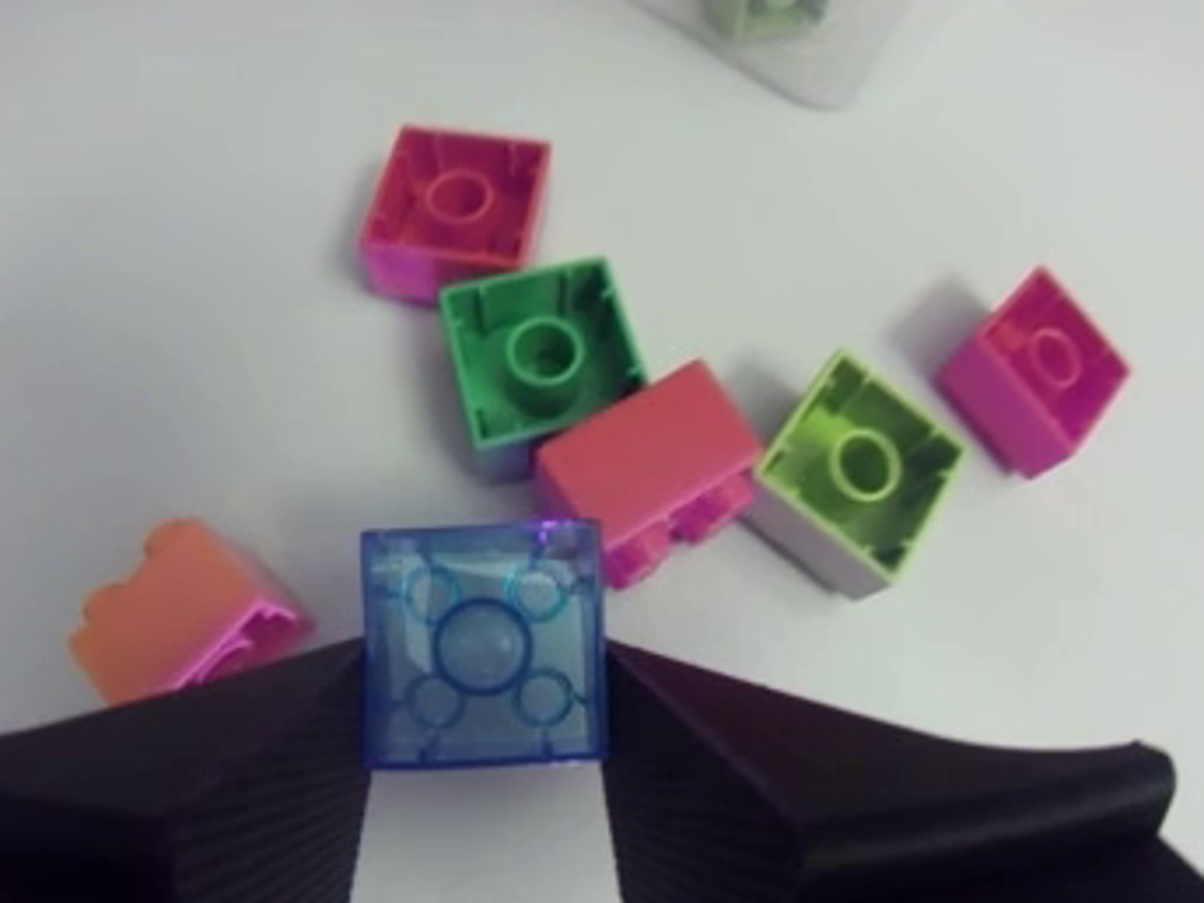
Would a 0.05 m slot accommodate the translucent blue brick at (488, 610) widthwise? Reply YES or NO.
YES.

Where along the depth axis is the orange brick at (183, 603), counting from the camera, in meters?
0.115

